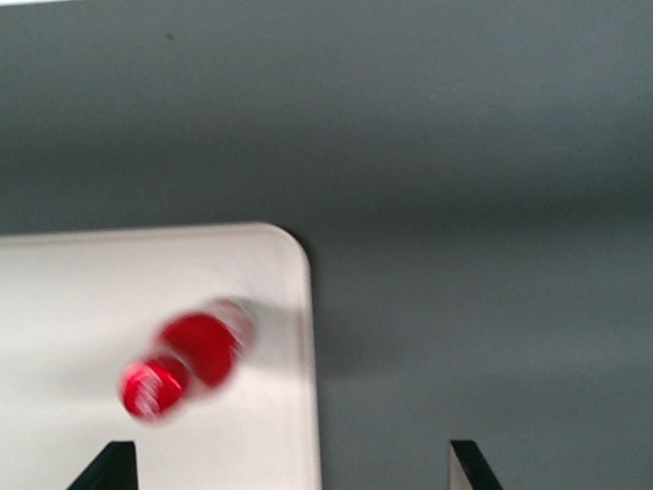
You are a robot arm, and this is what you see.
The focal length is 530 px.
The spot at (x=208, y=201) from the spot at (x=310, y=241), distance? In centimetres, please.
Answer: roughly 8.4 cm
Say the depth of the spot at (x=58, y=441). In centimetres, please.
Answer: 39.8 cm from the camera.
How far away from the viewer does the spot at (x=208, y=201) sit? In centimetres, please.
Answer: Approximately 40.8 cm.
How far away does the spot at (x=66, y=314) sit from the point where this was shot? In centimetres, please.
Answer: Somewhere near 40.1 cm.
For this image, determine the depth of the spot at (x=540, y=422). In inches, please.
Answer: Looks like 16.4 in.
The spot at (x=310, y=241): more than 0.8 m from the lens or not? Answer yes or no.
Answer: No
